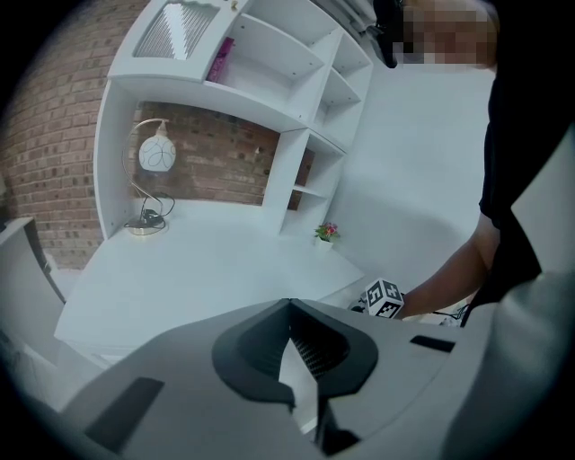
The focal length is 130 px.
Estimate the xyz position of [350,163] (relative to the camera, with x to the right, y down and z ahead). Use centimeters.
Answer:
(43.3, -45.2, 82.2)

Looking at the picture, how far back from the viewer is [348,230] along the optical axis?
0.859 metres

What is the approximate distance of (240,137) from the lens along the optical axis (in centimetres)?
62.8

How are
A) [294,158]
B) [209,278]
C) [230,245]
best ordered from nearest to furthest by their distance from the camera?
1. [209,278]
2. [230,245]
3. [294,158]

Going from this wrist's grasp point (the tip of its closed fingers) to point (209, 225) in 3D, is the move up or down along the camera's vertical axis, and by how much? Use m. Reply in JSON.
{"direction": "up", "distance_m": 0.073}

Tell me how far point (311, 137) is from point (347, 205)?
50.9 centimetres

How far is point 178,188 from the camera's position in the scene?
0.577m

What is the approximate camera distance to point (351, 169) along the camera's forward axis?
32.26 inches

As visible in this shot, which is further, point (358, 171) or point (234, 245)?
point (358, 171)

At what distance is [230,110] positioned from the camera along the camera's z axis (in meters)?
0.435

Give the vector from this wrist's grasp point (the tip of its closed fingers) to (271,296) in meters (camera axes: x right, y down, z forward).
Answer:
(-0.050, 0.128, 0.233)

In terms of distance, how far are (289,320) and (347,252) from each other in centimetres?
86.8

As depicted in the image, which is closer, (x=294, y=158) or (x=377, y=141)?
(x=294, y=158)

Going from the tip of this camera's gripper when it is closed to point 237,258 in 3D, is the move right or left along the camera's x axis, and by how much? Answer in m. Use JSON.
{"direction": "left", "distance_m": 0.179}

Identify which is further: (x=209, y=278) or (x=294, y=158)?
(x=294, y=158)

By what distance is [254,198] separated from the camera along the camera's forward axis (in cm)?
84.9

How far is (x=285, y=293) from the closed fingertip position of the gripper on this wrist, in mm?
288

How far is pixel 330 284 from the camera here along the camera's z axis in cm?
45.7

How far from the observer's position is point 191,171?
1.901 feet

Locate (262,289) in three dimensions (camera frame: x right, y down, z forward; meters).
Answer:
(-0.068, 0.168, 0.358)

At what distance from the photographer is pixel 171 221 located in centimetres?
50.9

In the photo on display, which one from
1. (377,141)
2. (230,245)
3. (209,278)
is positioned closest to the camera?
(209,278)

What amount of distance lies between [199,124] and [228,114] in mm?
157

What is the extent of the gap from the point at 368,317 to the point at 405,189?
2.662 feet

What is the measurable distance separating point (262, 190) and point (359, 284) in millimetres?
826

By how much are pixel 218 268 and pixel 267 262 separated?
0.166 meters

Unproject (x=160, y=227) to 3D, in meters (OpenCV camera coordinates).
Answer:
(-0.506, -0.009, 0.425)
